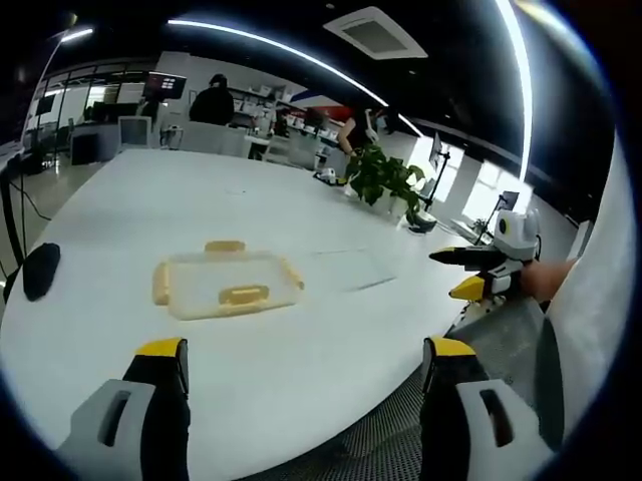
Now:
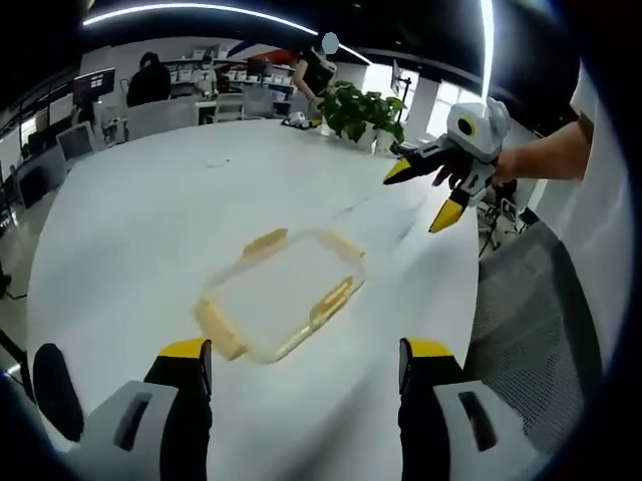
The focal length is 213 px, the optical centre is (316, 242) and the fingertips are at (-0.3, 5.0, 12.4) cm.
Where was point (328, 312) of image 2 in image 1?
[239, 307]
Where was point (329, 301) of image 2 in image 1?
[236, 293]
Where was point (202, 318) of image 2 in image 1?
[156, 273]
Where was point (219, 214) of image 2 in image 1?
[212, 224]
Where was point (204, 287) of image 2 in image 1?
[169, 259]
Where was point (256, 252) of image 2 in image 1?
[215, 251]
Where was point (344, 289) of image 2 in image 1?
[255, 293]
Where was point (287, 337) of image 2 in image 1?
[201, 309]
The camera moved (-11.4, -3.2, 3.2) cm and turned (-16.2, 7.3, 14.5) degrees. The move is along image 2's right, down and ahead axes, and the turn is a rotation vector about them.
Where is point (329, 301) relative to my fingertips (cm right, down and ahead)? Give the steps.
Same point in image 1: (236, 293)
Lens distortion: small
Without the rotation = (236, 293) rotated by (16.2, -7.3, -14.5) degrees = (216, 255)
Disparity in x = 216 − 329 = -113 px
Pixels from centre = 216 − 316 = -100 px
Depth = (focal length × move right − pixels from centre × move ahead) ÷ disparity = (213 × (-11.4) − (-100) × 3.2) ÷ (-113) = (-2428.2 − (-320)) ÷ (-113) = -2108.2 ÷ (-113) = 18.7 cm
Right of the camera = (x − centre x) × depth ÷ focal length = (329 − 316) × 18.7 ÷ 213 = 1.1 cm
Down from the camera = (y − centre y) × depth ÷ focal length = (301 − 242) × 18.7 ÷ 213 = 5.2 cm
Offset = (right, down, depth) − fingertips = (1.1, 5.2, 18.7) − (-0.3, 5.0, 12.4) = (1.4, 0.2, 6.3) cm
If I closed now, would that point be between the fingertips? no
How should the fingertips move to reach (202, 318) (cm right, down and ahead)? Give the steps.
Same point in image 1: (156, 273)
Lens distortion: too large to triangulate
Estimated depth ≈ 16.7 cm
Right of the camera ≈ -10.6 cm
Down from the camera ≈ 7.0 cm
Offset = (right, down, depth) − fingertips = (-10.6, 7.0, 16.7) − (-0.3, 5.0, 12.4) = (-10.3, 2.0, 4.3) cm
If I closed now, would that point be between the fingertips? no
